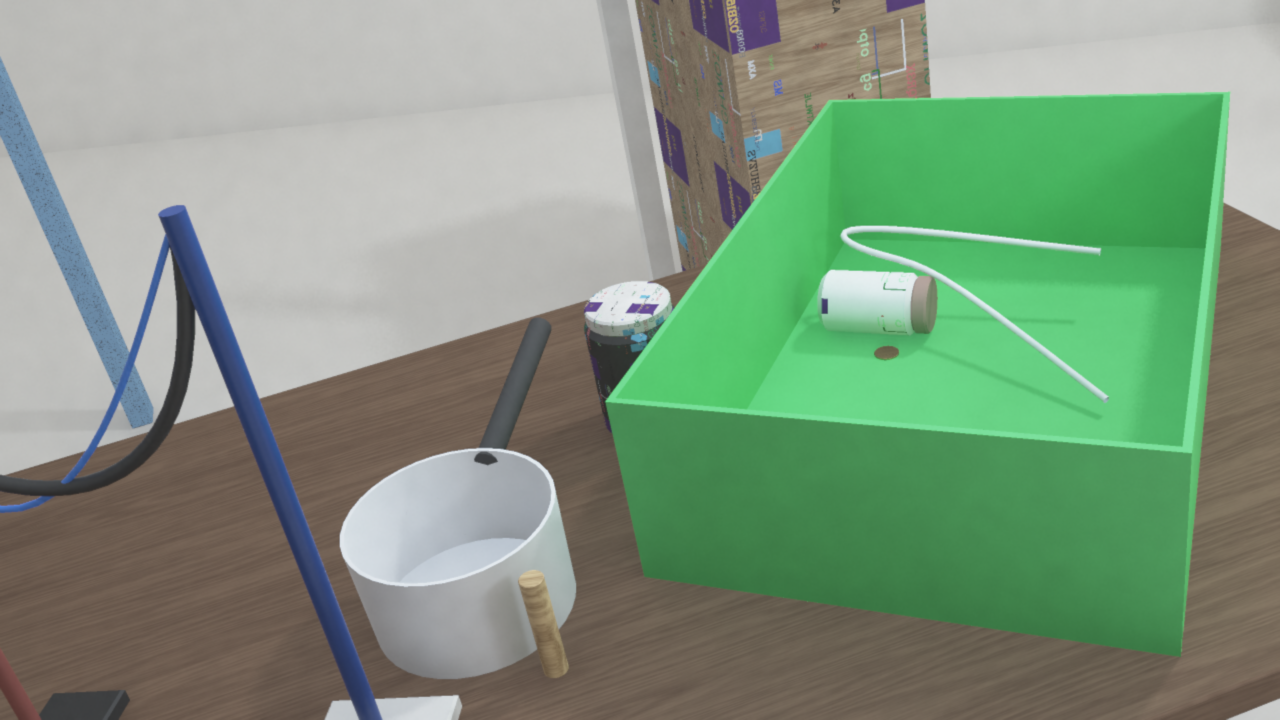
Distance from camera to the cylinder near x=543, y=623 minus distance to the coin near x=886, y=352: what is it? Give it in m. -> -0.3
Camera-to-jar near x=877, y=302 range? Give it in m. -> 1.2
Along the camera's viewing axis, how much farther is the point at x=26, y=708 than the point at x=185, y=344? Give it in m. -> 0.2
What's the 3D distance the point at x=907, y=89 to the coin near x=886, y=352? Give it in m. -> 1.2
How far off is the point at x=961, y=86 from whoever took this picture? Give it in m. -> 3.8
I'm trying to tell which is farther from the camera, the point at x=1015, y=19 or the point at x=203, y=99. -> point at x=203, y=99
